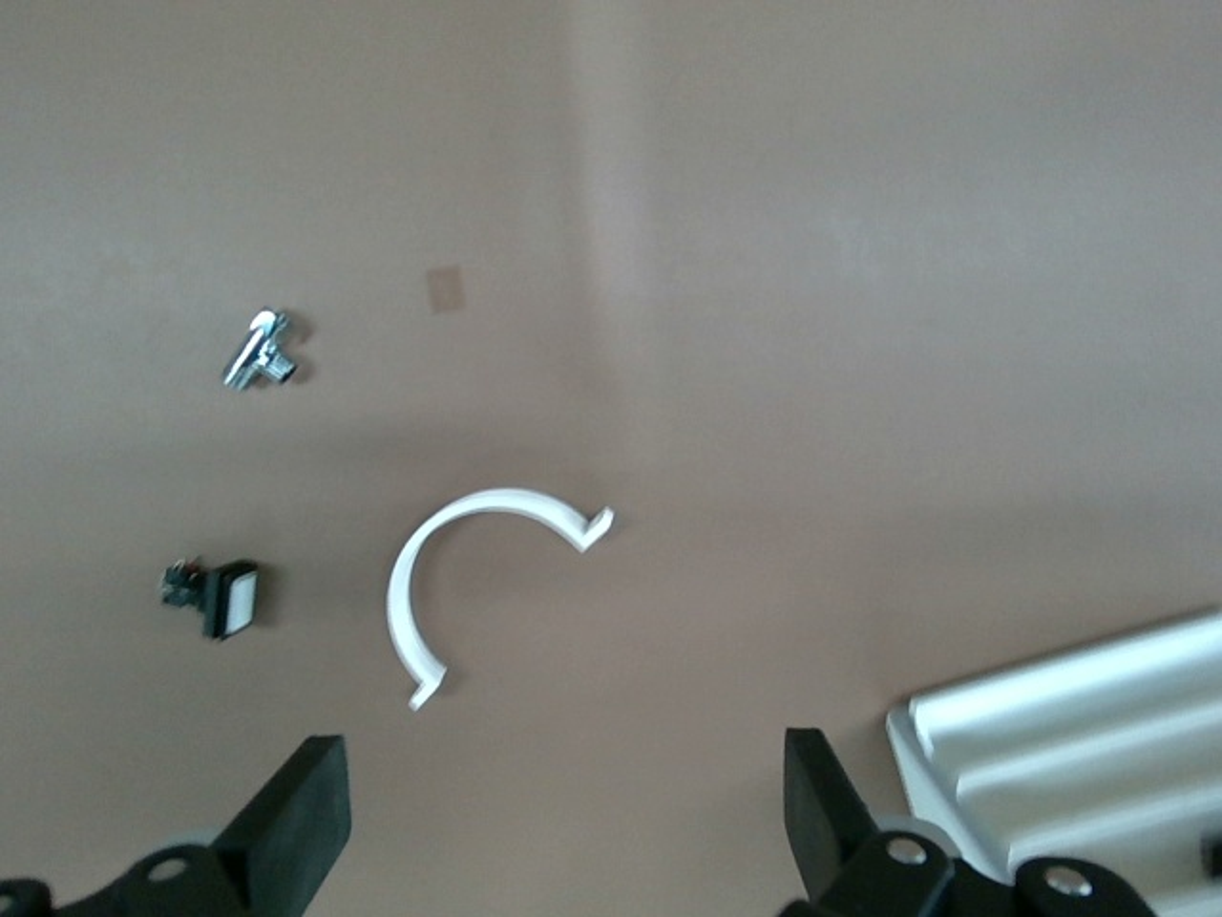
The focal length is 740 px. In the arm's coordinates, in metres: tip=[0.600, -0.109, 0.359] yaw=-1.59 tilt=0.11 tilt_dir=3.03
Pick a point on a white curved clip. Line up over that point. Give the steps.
White curved clip: pixel (400, 597)
Where the gripper would land: (606, 454)
Offset right in the picture ≈ -0.150 m
Offset up in the picture ≈ -0.098 m
Picture right, in the arm's axes = (cos(yaw), sin(yaw)) = (cos(-1.59), sin(-1.59)) = (-0.019, -1.000)
Picture up, in the arm's axes = (-sin(yaw), cos(yaw)) = (1.000, -0.019)
Move = offset right * picture right + offset up * picture up = -0.150 * (-0.019, -1.000) + (-0.098) * (1.000, -0.019) = (-0.095, 0.152) m
Target = tip + move = (0.600, -0.109) + (-0.095, 0.152) = (0.505, 0.043) m
Length of the move = sqrt((-0.095)^2 + 0.152^2) = 0.179 m
Lined up before the move (within 0.02 m)? 0.179 >= 0.02, so no
